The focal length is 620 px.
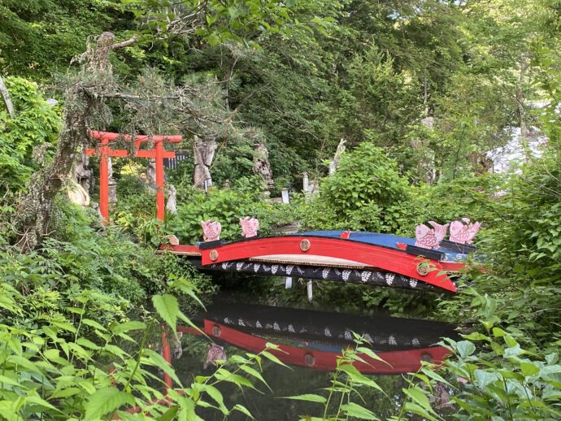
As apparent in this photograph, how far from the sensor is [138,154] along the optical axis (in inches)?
368

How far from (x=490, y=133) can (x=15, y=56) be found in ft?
34.9

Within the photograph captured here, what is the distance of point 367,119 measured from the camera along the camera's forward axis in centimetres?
1378

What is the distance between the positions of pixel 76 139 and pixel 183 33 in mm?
1717

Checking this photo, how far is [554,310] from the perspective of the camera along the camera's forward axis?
106 inches

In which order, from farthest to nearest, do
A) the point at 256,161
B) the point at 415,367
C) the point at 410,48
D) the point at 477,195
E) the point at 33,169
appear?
the point at 410,48, the point at 256,161, the point at 33,169, the point at 415,367, the point at 477,195

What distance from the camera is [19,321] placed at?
488 centimetres

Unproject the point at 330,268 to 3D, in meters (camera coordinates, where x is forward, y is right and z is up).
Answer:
(8.23, 0.66, -0.77)

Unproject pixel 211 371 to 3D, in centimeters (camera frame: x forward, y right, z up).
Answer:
(569, -63, -147)

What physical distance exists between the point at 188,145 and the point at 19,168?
717 centimetres

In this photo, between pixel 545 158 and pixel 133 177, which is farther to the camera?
pixel 133 177

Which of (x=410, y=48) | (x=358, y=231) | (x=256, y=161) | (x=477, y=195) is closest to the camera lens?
(x=477, y=195)

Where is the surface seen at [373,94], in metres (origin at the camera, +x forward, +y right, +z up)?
(13.55, 2.02, 2.51)

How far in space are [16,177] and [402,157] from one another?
7850 mm

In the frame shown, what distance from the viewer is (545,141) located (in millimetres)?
4148

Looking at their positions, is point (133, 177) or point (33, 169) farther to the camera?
point (133, 177)

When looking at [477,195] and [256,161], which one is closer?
[477,195]

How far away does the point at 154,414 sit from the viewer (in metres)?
1.67

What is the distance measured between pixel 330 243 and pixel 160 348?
2684 mm

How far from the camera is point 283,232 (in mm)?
10648

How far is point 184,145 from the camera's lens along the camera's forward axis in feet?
46.4

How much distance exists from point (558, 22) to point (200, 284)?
282 inches

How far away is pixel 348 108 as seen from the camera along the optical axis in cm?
1402
